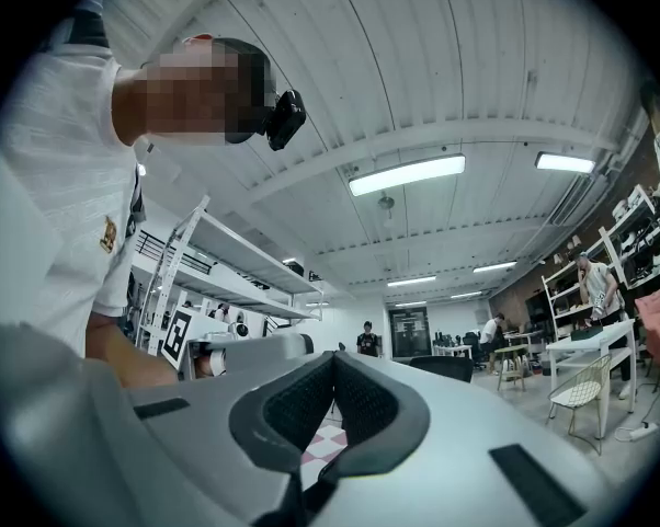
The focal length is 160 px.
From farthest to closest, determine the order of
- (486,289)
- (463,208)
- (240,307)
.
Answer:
(486,289) → (463,208) → (240,307)

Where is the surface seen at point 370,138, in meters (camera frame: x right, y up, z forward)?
(0.403, 1.285, 1.431)

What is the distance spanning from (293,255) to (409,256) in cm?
256.6

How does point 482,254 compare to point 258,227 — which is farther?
point 482,254

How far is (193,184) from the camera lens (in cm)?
184.1

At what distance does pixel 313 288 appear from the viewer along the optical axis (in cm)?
242.6

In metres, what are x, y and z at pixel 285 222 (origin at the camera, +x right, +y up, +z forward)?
(-0.768, 0.705, 2.760)

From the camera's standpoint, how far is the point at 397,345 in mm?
5368

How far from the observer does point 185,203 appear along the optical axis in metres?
2.202

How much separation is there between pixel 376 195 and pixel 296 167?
3.696 feet

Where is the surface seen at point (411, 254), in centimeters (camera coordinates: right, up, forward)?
(183.0, 20.4, 345.3)

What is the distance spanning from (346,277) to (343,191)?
2.977 meters

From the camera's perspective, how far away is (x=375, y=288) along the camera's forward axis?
15.730ft

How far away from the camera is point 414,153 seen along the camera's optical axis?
153.7 cm

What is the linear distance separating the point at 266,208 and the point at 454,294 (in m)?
5.958

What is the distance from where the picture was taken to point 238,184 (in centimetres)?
198.4

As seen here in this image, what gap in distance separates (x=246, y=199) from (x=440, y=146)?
2.509m

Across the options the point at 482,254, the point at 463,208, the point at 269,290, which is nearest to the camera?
the point at 463,208

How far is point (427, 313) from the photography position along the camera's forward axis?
17.087ft

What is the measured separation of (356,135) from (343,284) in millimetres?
3909

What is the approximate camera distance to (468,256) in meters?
3.369

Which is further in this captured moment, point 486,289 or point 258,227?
point 486,289
